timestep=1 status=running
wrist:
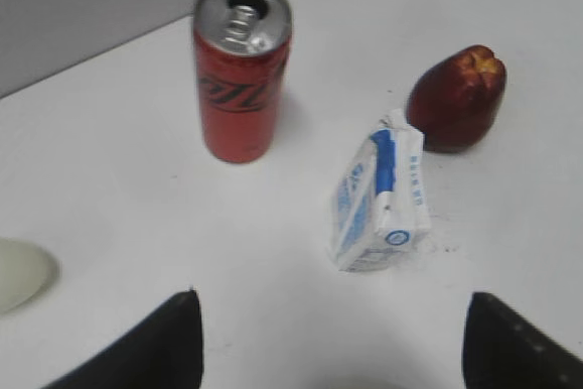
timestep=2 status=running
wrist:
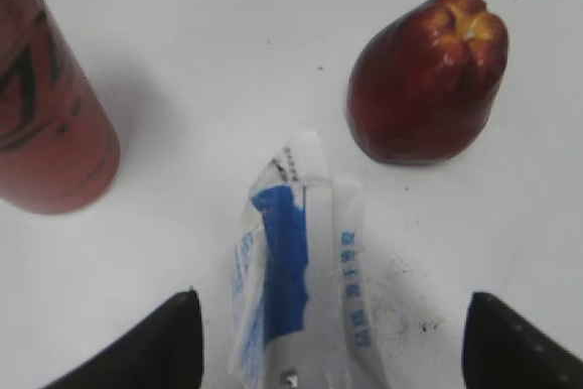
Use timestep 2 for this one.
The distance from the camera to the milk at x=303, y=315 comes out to 5.0 in.
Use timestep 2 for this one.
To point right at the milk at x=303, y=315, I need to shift 0.3 in left and 0.0 in up.
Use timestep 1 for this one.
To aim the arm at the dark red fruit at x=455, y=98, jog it 3.7 in right and 0.5 in up.
